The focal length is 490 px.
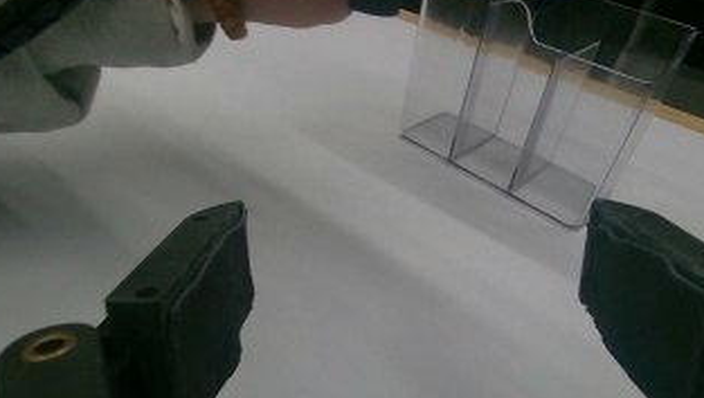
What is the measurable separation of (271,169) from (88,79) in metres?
0.096

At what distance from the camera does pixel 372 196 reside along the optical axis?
0.262 m

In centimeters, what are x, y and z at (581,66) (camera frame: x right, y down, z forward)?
(10.5, -6.1, 21.8)

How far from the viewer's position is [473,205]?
26.7 cm

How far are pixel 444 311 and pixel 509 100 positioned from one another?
11.7 cm

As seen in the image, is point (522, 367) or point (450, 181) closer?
point (522, 367)

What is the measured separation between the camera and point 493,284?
220 millimetres

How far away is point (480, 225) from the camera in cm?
25.3

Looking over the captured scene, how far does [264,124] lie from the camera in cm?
30.8

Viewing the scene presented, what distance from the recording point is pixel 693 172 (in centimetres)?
33.1

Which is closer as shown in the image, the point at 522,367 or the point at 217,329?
the point at 217,329

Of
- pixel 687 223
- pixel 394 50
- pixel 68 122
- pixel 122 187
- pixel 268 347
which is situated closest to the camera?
pixel 268 347

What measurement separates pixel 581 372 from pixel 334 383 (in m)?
0.097

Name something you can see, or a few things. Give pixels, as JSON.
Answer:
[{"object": "clear plastic organizer", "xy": [540, 88]}]

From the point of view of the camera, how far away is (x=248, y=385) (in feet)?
0.552

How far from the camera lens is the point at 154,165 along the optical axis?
0.262 m

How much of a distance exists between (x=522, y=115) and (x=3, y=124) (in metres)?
0.231

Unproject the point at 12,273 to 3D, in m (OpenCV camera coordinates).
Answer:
(-0.132, 0.029, 0.195)
